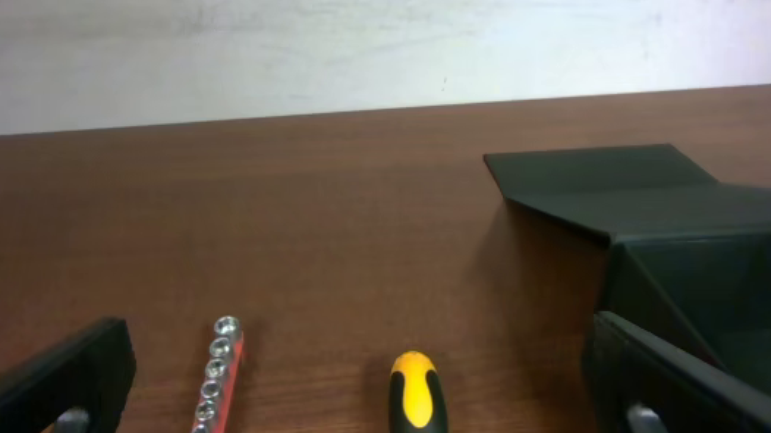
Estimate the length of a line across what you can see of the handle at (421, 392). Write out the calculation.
True size ~ 2.6 cm
Edges: (390, 392), (441, 392)
Apparent size = 441 - 390 = 51 px
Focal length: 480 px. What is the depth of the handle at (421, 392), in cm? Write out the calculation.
Depth = focal length * true size / apparent size = 480 * 2.6 / 51 = 24.5 cm
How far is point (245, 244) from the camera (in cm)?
39.0
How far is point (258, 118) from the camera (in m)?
0.604
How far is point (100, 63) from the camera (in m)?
0.555
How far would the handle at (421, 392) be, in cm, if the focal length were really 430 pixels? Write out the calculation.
Depth = focal length * true size / apparent size = 430 * 2.6 / 51 = 21.9 cm
